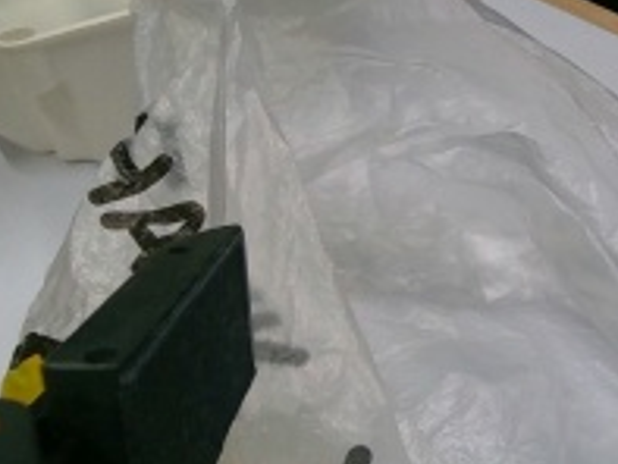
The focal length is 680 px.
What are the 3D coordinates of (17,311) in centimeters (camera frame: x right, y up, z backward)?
(-11.8, -3.3, -30.7)

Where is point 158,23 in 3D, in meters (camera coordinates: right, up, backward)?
(-0.050, 0.072, -0.246)

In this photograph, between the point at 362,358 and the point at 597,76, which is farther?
the point at 597,76

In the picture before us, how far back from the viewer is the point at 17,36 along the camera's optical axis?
12.62 inches

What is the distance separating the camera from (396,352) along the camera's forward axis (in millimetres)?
254

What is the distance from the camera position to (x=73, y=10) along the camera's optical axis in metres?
0.526

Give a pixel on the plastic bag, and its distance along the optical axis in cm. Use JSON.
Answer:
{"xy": [475, 264], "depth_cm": 27.7}

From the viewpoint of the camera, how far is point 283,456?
164mm

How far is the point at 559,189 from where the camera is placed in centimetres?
23.4

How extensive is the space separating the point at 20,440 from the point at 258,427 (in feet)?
0.340

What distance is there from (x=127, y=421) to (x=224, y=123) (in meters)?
0.139

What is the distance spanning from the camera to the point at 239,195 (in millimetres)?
193

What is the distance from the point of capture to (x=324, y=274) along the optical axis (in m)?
0.178

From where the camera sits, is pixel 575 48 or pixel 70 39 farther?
pixel 575 48

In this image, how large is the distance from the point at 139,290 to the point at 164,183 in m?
0.126

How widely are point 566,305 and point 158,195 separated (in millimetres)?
159

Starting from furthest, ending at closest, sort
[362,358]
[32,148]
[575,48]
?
1. [575,48]
2. [32,148]
3. [362,358]

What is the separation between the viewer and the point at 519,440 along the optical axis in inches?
8.65
